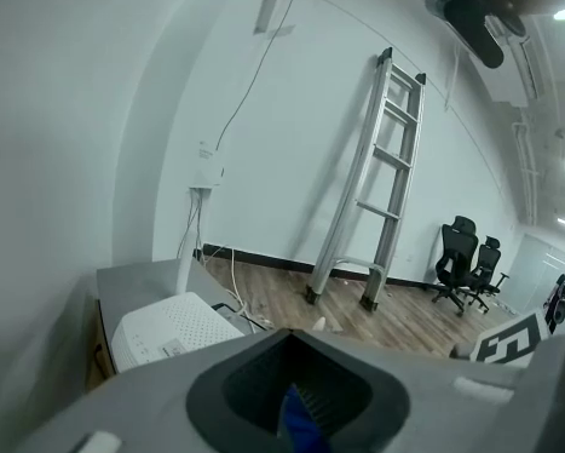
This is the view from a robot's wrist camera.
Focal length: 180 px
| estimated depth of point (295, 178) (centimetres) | 119.7 |
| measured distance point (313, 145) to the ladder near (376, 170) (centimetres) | 58.3 |
